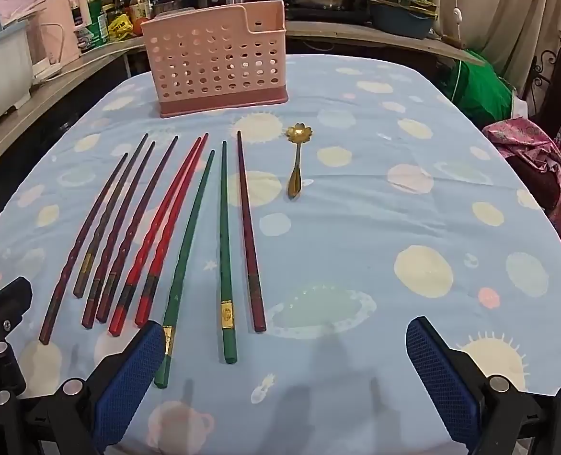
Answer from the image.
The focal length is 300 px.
I want the one farther from the camera, the surface at (x=148, y=213) or the surface at (x=423, y=450).
The surface at (x=148, y=213)
I want the one farther from the camera, the surface at (x=296, y=111) or the surface at (x=429, y=74).
The surface at (x=429, y=74)
I want the one farther from the camera, the surface at (x=448, y=205) or the surface at (x=339, y=38).
The surface at (x=339, y=38)
At what distance from the camera does the surface at (x=94, y=90) appear?
Approximately 25.8 inches
Next, the distance between the surface at (x=423, y=450) and the surface at (x=448, y=205).
Approximately 8.2 inches
What's the length of the vector from the surface at (x=94, y=90) to the surface at (x=148, y=213)?
Approximately 27.1 inches
